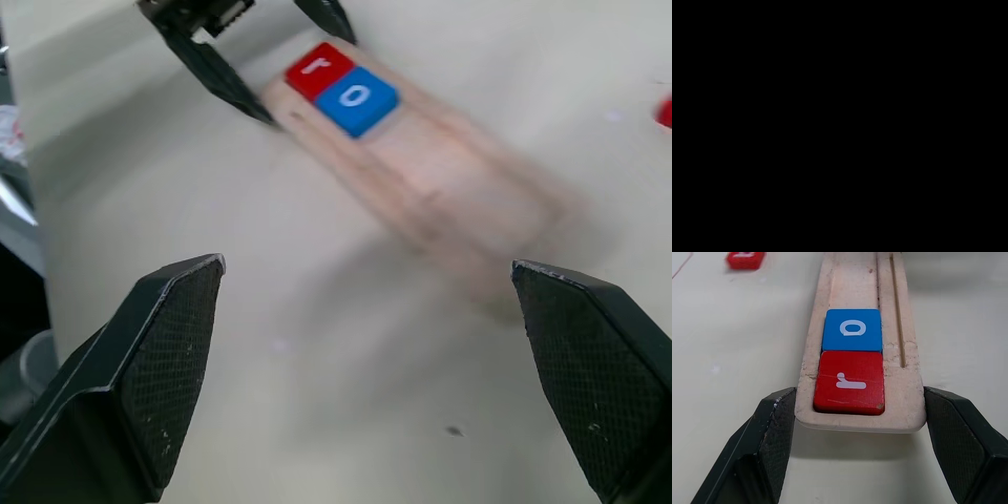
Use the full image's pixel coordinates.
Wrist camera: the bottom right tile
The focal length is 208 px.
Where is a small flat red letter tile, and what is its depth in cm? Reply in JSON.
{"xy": [746, 260], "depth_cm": 18.1}
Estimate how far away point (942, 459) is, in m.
0.08
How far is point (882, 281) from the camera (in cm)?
13.8
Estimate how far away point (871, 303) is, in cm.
12.9
